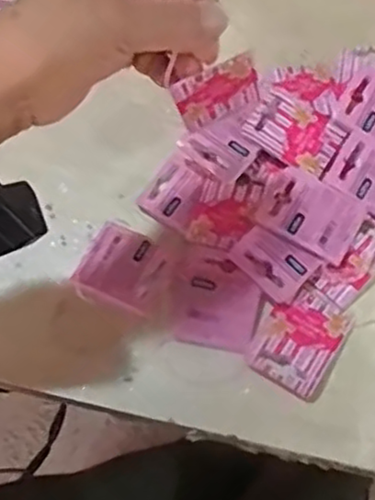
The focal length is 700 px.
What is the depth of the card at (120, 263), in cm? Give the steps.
Endpoints: (91, 243), (165, 286)
Physical span ≈ 5.1 cm
Span in the image = √((165 - 91)² + (286 - 243)²) = 86 px
Depth = focal length · physical span / span in the image = 700 · 5.1 / 86 = 41.5 cm
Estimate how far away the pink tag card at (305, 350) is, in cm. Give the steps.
Endpoints: (325, 296), (273, 382)
Physical span ≈ 5.9 cm
Span in the image = √((325 - 273)² + (382 - 296)²) = 100 px
Depth = focal length · physical span / span in the image = 700 · 5.9 / 100 = 41.3 cm
